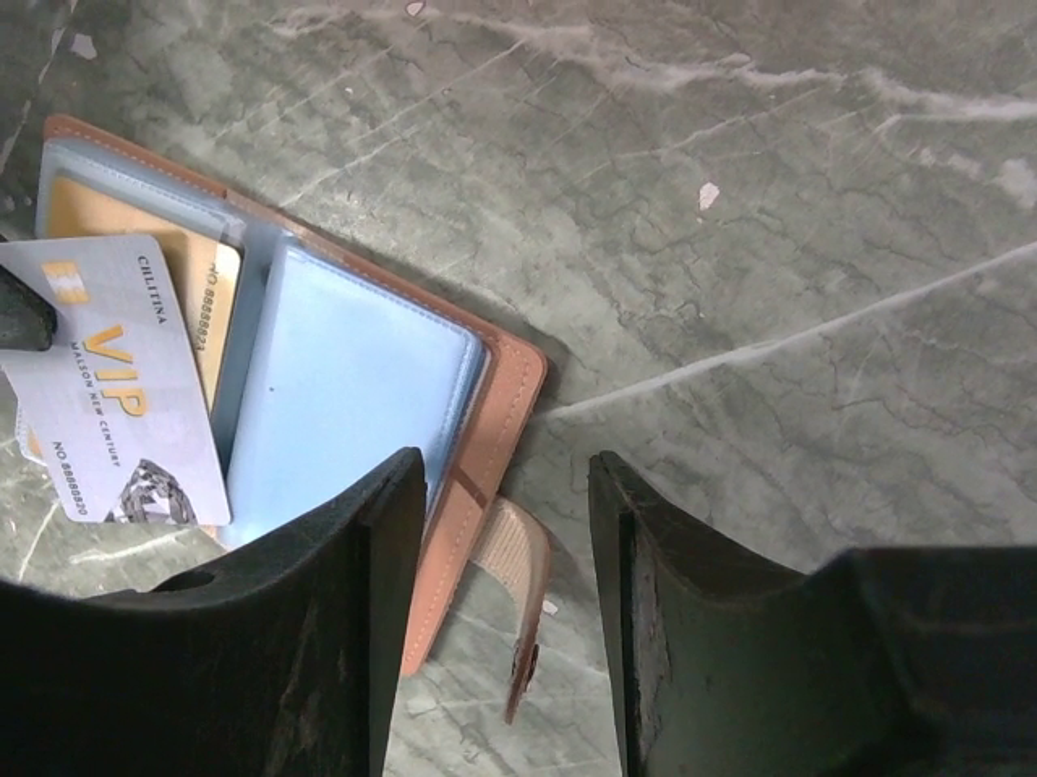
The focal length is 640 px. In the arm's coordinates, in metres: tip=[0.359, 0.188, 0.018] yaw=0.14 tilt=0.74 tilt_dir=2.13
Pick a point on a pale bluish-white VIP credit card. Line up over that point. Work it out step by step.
Pale bluish-white VIP credit card: at (114, 403)
Going straight down, the gripper lands at: (530, 445)
Error right in the image ≈ -0.116 m
Error up in the image ≈ 0.005 m
Image right, in the arm's axes = (cos(yaw), sin(yaw)) = (cos(0.14), sin(0.14)) = (0.990, 0.140)
Image up, in the arm's axes = (-sin(yaw), cos(yaw)) = (-0.140, 0.990)
Move = error right · image right + error up · image up = -0.116 · (0.990, 0.140) + 0.005 · (-0.140, 0.990) = (-0.116, -0.011) m
Goal = tip + move = (0.359, 0.188) + (-0.116, -0.011) = (0.243, 0.177) m
Length of the move = √((-0.116)² + (-0.011)²) = 0.117 m
Lined up already (within 0.02 m)? 0.117 ≥ 0.02, so no
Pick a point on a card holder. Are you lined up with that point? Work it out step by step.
Card holder: at (488, 371)
Going straight down, the gripper lands at: (530, 445)
Error right in the image ≈ -0.007 m
Error up in the image ≈ 0.019 m
Image right, in the arm's axes = (cos(yaw), sin(yaw)) = (cos(0.14), sin(0.14)) = (0.990, 0.140)
Image up, in the arm's axes = (-sin(yaw), cos(yaw)) = (-0.140, 0.990)
Move = error right · image right + error up · image up = -0.007 · (0.990, 0.140) + 0.019 · (-0.140, 0.990) = (-0.010, 0.018) m
Goal = tip + move = (0.359, 0.188) + (-0.010, 0.018) = (0.349, 0.206) m
Length of the move = √((-0.010)² + 0.018²) = 0.021 m
Lined up (within 0.02 m)? 0.021 ≥ 0.02, so no
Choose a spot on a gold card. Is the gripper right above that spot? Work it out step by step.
Gold card: at (203, 266)
Going straight down, the gripper lands at: (530, 445)
Error right in the image ≈ -0.084 m
Error up in the image ≈ 0.043 m
Image right, in the arm's axes = (cos(yaw), sin(yaw)) = (cos(0.14), sin(0.14)) = (0.990, 0.140)
Image up, in the arm's axes = (-sin(yaw), cos(yaw)) = (-0.140, 0.990)
Move = error right · image right + error up · image up = -0.084 · (0.990, 0.140) + 0.043 · (-0.140, 0.990) = (-0.089, 0.031) m
Goal = tip + move = (0.359, 0.188) + (-0.089, 0.031) = (0.270, 0.219) m
Length of the move = √((-0.089)² + 0.031²) = 0.094 m
Lined up (within 0.02 m)? 0.094 ≥ 0.02, so no
